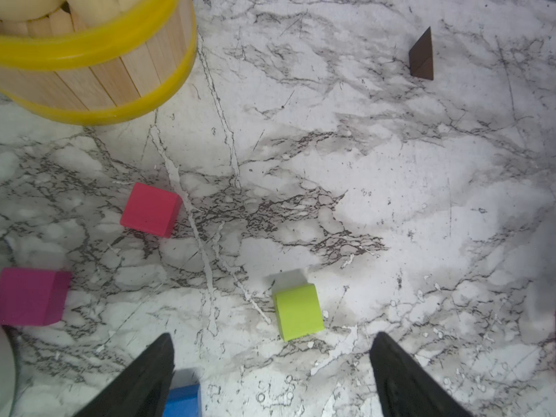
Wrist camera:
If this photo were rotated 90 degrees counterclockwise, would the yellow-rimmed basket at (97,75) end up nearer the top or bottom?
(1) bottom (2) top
1
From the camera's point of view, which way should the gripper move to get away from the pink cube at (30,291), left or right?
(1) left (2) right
2
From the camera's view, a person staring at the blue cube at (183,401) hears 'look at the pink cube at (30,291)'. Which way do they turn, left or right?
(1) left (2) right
1
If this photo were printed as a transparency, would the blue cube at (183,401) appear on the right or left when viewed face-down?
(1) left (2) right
2
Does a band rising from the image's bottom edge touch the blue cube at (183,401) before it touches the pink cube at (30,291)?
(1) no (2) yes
2
